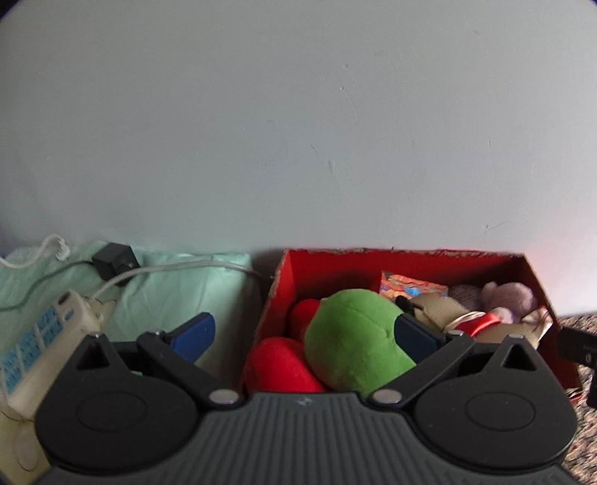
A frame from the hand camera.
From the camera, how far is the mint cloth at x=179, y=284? 28.3 centimeters
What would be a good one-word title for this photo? Toys
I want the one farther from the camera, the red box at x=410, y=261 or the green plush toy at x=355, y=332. the red box
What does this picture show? A black robotic gripper is in front of a red box of soft toys, with a power strip and mint-green fabric to the left and a plain pale wall behind.
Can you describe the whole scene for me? An open red box holding several soft toys, including a big round green one, sits against a plain pale wall. To its left are mint-green fabric, a white power strip and some cables, and a patterned fabric shows at the right edge. The dark parts of a gripper fill the bottom of the view.
